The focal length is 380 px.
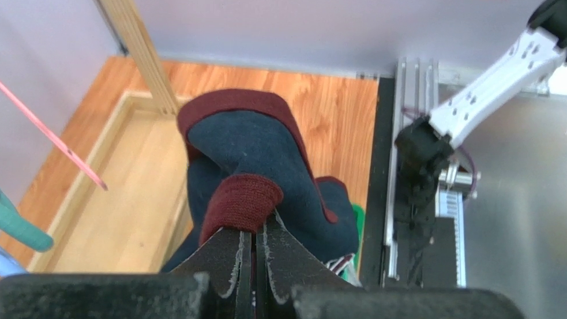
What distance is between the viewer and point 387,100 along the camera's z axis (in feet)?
2.814

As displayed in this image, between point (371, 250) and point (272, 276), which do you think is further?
point (371, 250)

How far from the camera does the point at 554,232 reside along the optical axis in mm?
671

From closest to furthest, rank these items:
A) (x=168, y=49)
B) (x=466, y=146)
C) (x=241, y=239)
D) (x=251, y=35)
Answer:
(x=241, y=239)
(x=466, y=146)
(x=251, y=35)
(x=168, y=49)

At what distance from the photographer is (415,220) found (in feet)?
2.247

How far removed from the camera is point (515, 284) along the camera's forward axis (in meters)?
0.627

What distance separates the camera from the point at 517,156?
75.5 cm

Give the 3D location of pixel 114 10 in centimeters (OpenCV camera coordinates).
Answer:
(-27.8, -24.5, 59.5)

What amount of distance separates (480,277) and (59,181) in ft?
2.730

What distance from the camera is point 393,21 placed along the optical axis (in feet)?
2.721

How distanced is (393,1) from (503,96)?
33.1cm

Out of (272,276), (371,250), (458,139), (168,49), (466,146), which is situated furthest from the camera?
(168,49)

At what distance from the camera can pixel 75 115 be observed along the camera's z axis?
2.866 feet

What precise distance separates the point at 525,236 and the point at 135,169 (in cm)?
74.7

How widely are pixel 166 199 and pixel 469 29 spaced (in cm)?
72.4

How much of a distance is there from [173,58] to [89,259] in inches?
22.98

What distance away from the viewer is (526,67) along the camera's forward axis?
55.2cm

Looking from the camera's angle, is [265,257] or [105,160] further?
[105,160]

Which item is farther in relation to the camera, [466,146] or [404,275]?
[466,146]

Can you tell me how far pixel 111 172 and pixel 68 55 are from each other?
307 millimetres

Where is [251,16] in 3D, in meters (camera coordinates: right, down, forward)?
(-0.077, -0.338, 0.880)

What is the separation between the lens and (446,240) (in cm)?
67.1

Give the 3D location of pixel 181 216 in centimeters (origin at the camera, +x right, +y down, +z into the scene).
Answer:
(-19.0, 10.6, 68.4)
